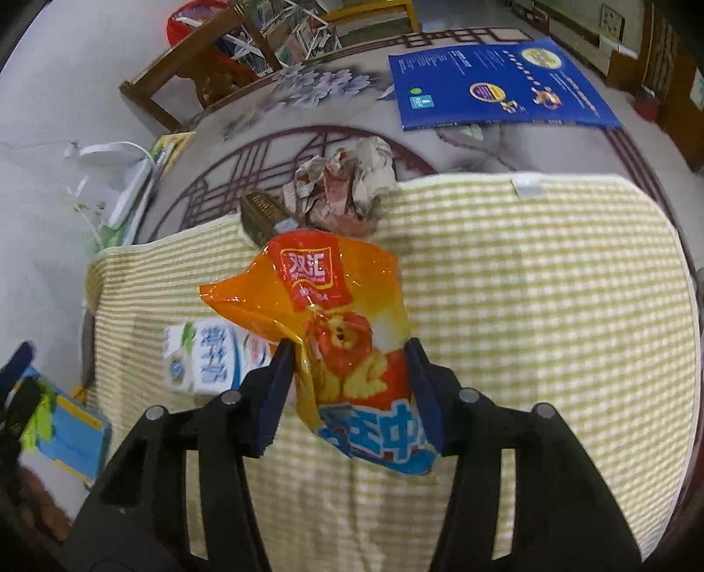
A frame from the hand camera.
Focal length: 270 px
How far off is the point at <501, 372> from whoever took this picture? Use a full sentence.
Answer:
The point at <501, 372> is at a depth of 13.2 centimetres.
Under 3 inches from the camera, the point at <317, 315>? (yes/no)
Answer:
no
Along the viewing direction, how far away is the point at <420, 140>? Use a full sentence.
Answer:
The depth of the point at <420, 140> is 21.5 centimetres.
